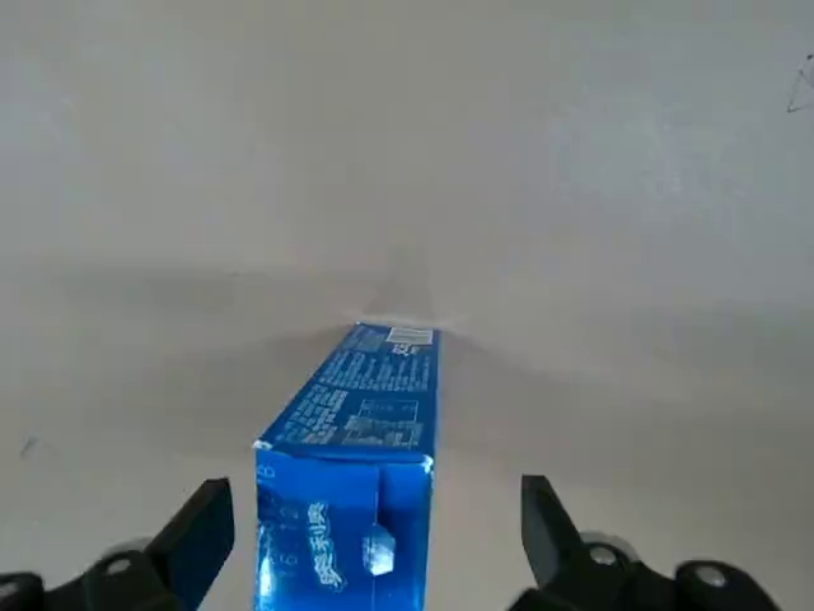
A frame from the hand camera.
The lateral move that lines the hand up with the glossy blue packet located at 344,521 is 0.010 meters left.
